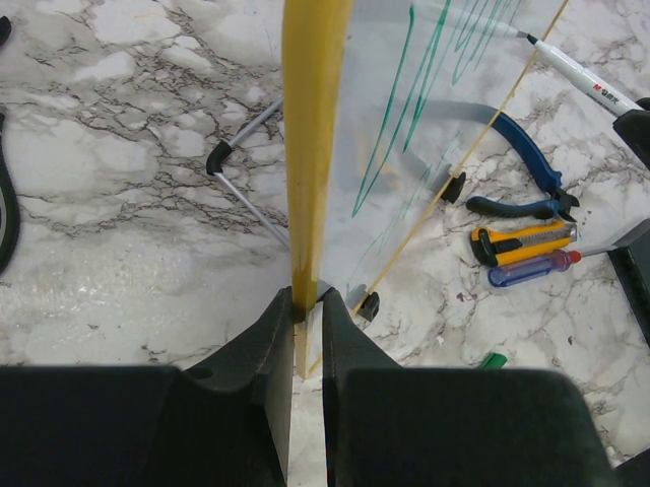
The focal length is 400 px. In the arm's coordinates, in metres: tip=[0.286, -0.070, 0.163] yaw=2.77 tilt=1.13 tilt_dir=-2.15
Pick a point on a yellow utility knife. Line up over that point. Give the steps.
Yellow utility knife: pixel (495, 249)
Where the gripper would land: (235, 315)
Offset right in the image ≈ 0.233 m
Offset up in the image ≈ 0.063 m
Image right, in the arm's axes = (cos(yaw), sin(yaw)) = (cos(2.77), sin(2.77)) = (-0.932, 0.363)
Image up, in the arm's axes = (-sin(yaw), cos(yaw)) = (-0.363, -0.932)
Move = offset right × image right + offset up × image up = 0.233 × (-0.932, 0.363) + 0.063 × (-0.363, -0.932) = (-0.240, 0.026) m
New position = tip + move = (0.286, -0.070) + (-0.240, 0.026) = (0.046, -0.044) m
Distance to move = √((-0.240)² + 0.026²) = 0.241 m
Lined up already (within 0.02 m)? 0.241 ≥ 0.02, so no
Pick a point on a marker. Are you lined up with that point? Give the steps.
Marker: pixel (587, 81)
Where the gripper would land: (235, 315)
Offset right in the image ≈ 0.151 m
Offset up in the image ≈ 0.119 m
Image right, in the arm's axes = (cos(yaw), sin(yaw)) = (cos(2.77), sin(2.77)) = (-0.932, 0.363)
Image up, in the arm's axes = (-sin(yaw), cos(yaw)) = (-0.363, -0.932)
Move = offset right × image right + offset up × image up = 0.151 × (-0.932, 0.363) + 0.119 × (-0.363, -0.932) = (-0.184, -0.056) m
New position = tip + move = (0.286, -0.070) + (-0.184, -0.056) = (0.102, -0.126) m
Distance to move = √((-0.184)² + (-0.056)²) = 0.192 m
Lined up (within 0.02 m)? 0.192 ≥ 0.02, so no
